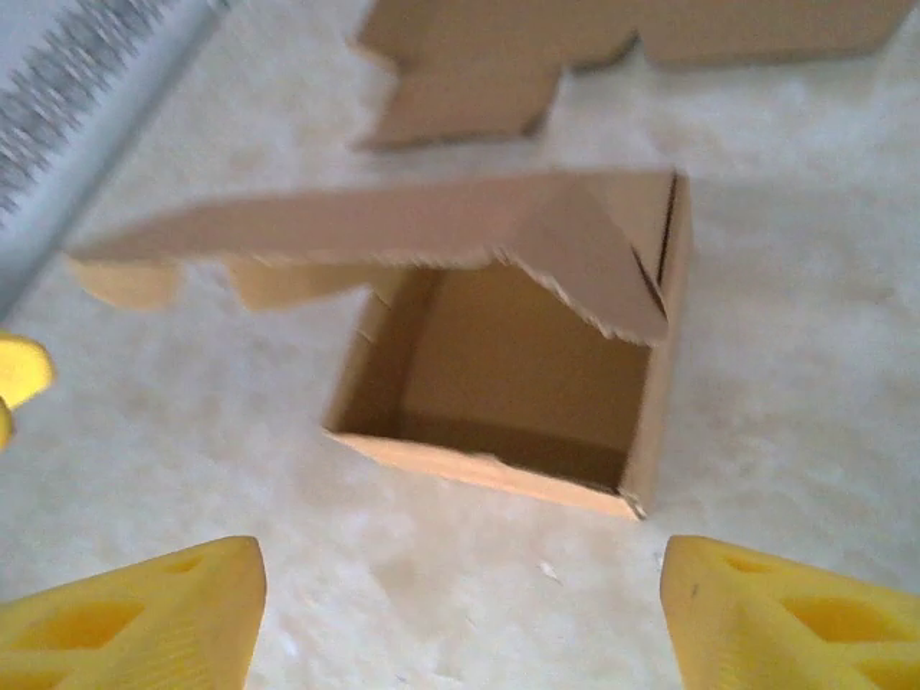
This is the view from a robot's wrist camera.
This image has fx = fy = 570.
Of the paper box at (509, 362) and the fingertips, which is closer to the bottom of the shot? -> The fingertips are closer to the bottom edge than the paper box at (509, 362).
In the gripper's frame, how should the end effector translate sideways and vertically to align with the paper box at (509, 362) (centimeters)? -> It's 2.7 cm to the right and 6.8 cm down.
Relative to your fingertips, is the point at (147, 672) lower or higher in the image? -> In the image, the point at (147, 672) appears lower than the fingertips.
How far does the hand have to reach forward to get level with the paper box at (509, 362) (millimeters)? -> 207 mm more.
